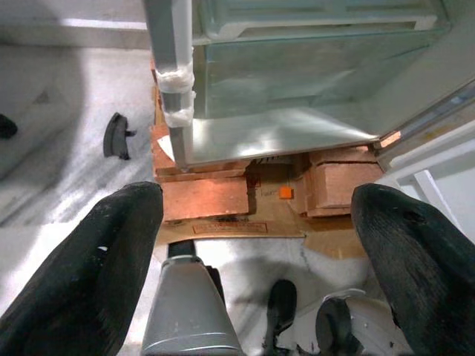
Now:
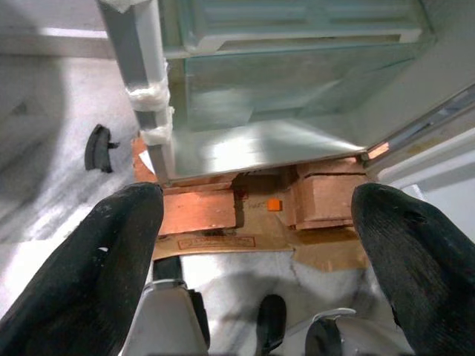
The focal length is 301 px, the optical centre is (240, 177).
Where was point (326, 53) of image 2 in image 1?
[342, 41]
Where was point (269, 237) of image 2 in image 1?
[281, 224]
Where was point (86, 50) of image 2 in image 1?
[104, 40]
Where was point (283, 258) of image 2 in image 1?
[294, 244]
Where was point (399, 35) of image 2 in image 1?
[414, 23]
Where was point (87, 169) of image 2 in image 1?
[106, 156]
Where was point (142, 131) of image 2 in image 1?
[166, 114]
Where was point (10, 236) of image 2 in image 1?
[34, 218]
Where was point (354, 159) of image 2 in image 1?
[366, 148]
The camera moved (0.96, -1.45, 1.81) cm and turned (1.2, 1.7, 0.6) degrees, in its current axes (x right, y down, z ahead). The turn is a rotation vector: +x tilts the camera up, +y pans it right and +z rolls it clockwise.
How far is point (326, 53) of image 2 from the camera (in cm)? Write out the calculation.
Same point in image 1: (342, 41)
Lens distortion: small
Without the rotation = (342, 41) rotated by (-1.2, -1.7, -0.6) degrees = (330, 49)
Disparity in x = 330 - 326 = 4 px, too small to triangulate
Depth by eye ≈ 37.5 cm
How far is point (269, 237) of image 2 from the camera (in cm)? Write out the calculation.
Same point in image 1: (281, 224)
Lens distortion: small
Without the rotation = (281, 224) rotated by (-1.2, -1.7, -0.6) degrees = (273, 230)
Disparity in y = 230 - 237 = -7 px, too small to triangulate
Depth by eye ≈ 71.9 cm
